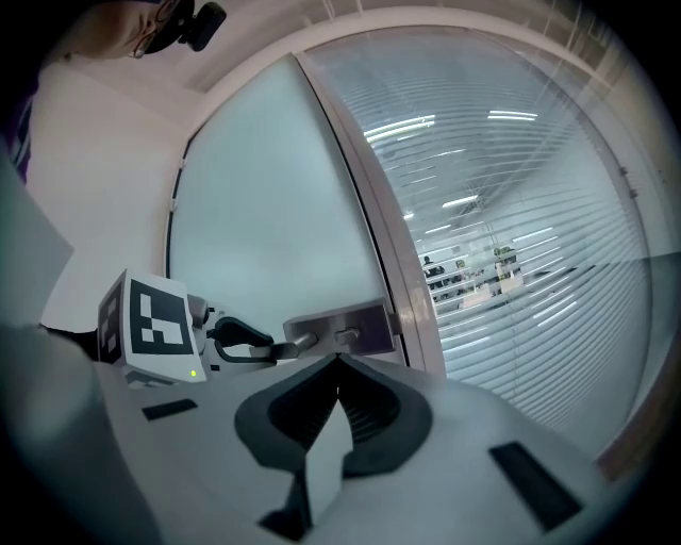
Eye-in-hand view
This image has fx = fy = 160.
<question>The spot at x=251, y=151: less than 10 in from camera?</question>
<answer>nope</answer>
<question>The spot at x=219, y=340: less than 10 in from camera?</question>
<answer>yep</answer>
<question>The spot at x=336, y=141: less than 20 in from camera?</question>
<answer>yep</answer>
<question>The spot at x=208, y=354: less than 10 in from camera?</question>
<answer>yep</answer>
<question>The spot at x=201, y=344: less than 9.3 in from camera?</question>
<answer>yep</answer>
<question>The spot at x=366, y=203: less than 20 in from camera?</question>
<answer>yep</answer>
